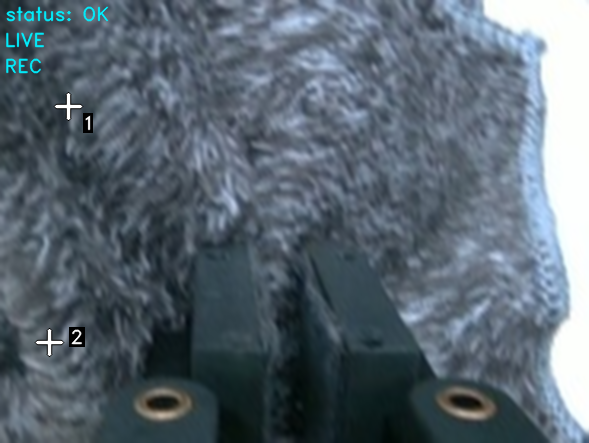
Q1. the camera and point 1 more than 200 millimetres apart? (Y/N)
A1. N

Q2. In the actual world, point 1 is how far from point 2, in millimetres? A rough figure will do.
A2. It's about 33 millimetres.

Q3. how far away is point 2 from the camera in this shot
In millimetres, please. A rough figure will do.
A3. Approximately 85 millimetres.

